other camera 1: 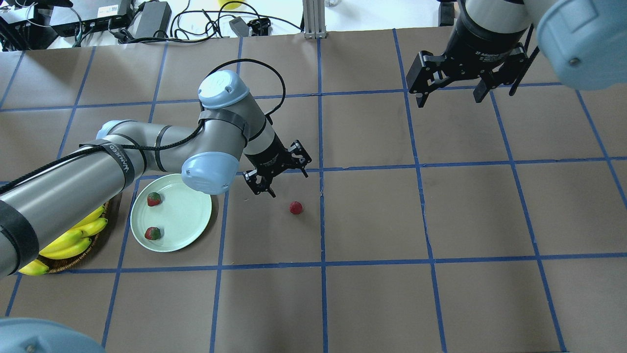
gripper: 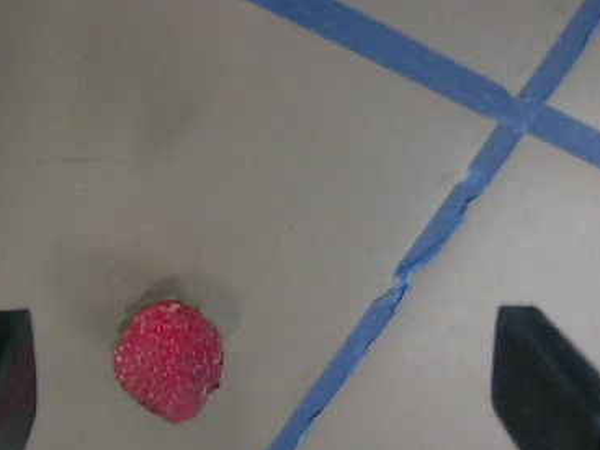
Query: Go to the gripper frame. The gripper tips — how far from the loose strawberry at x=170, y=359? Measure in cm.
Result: 5.8
